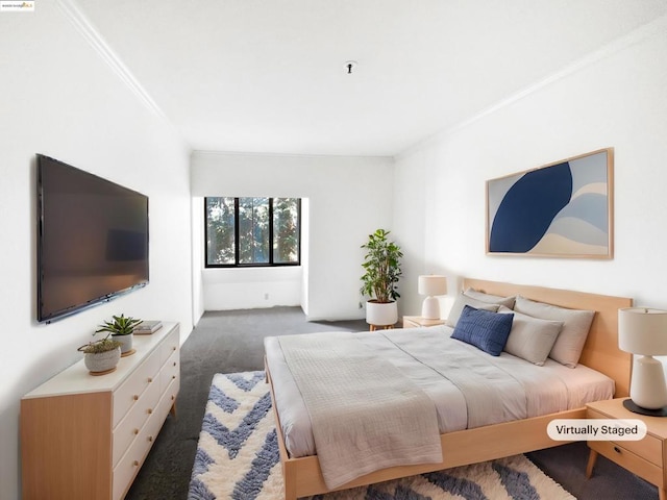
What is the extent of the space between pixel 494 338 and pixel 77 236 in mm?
2851

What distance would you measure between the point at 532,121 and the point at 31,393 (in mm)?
3797

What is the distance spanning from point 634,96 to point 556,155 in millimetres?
623

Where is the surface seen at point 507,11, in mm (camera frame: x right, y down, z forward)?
(998, -1369, 2018)

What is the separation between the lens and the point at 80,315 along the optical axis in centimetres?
206

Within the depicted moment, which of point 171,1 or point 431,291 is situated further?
point 431,291

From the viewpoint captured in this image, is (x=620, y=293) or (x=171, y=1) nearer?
(x=171, y=1)

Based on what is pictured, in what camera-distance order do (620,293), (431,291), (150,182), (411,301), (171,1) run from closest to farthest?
(171,1) → (620,293) → (150,182) → (431,291) → (411,301)

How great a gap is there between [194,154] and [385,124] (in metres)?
2.98

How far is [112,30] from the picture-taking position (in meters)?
2.18

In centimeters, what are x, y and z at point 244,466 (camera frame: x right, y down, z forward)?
(-54, 131, 212)

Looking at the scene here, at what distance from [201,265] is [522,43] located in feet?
19.1

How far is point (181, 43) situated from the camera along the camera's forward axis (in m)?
2.32

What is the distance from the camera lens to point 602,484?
78.8 inches

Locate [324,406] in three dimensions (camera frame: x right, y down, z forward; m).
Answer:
(-0.05, 0.84, 1.87)

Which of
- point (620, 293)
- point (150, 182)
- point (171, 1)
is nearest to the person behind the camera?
point (171, 1)

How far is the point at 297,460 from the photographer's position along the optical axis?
1706 millimetres

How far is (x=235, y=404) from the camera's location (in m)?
2.86

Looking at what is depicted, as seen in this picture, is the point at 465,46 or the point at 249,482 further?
the point at 465,46

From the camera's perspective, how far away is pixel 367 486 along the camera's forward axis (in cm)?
197

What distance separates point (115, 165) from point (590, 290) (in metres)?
3.57

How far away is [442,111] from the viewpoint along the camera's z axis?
3656 mm

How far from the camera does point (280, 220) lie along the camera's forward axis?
23.0 feet
